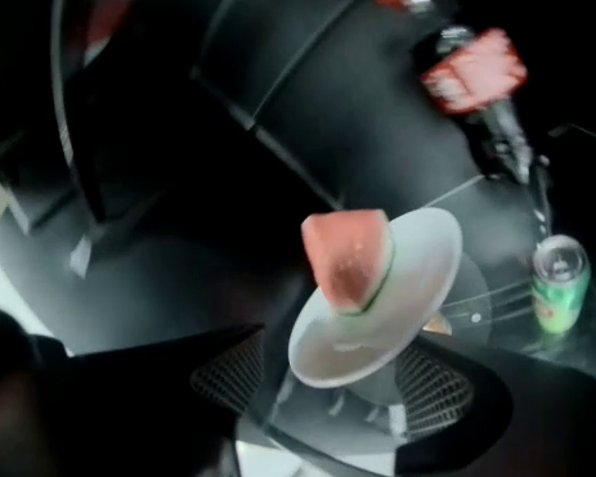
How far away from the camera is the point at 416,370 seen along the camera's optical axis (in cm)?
5.9

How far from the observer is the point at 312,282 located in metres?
0.221

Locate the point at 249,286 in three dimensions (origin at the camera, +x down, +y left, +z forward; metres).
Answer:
(0.045, 0.047, 0.183)

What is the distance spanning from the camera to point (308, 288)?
0.215 metres

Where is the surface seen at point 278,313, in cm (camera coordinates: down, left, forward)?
(7.4, 2.0, 18.8)

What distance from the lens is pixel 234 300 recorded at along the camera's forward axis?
0.172 metres

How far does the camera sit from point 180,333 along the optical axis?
0.457 feet

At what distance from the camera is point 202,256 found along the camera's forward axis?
170mm

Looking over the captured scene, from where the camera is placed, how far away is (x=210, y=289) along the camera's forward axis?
0.537ft

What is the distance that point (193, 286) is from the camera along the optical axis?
0.157 m

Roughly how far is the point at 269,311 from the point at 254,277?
0.120ft

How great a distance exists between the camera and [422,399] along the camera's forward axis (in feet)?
0.177

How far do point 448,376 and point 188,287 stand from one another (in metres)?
0.178

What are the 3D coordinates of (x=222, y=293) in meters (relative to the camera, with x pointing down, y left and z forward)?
(0.048, 0.068, 0.168)
